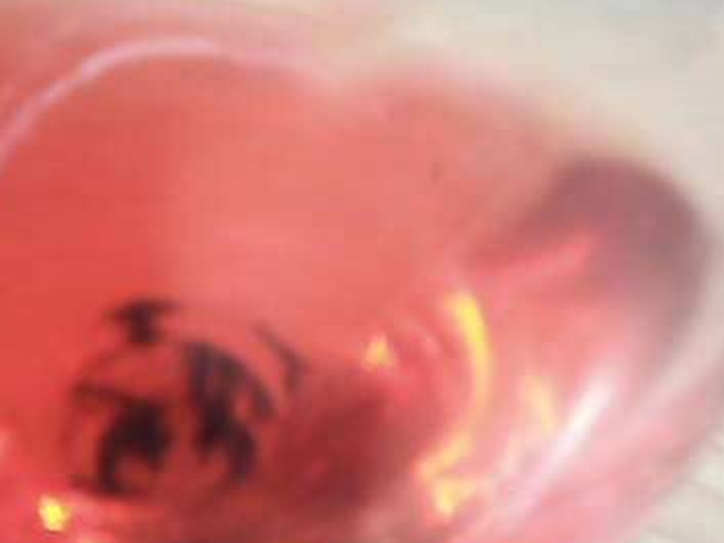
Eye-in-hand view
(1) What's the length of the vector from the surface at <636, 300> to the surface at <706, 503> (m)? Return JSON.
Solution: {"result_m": 0.071}
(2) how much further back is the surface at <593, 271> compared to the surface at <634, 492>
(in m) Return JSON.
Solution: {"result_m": 0.064}
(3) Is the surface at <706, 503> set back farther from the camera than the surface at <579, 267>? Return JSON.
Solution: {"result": false}
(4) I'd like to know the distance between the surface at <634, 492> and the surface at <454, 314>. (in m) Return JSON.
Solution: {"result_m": 0.063}
